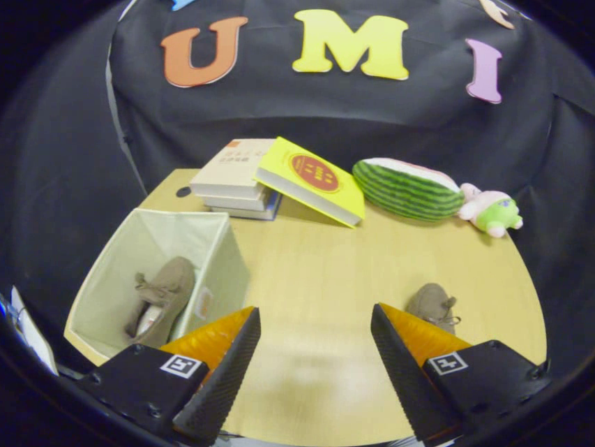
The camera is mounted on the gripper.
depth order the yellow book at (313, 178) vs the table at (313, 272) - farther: the yellow book
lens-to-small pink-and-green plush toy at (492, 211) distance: 0.394 meters
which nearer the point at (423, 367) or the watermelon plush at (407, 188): the point at (423, 367)
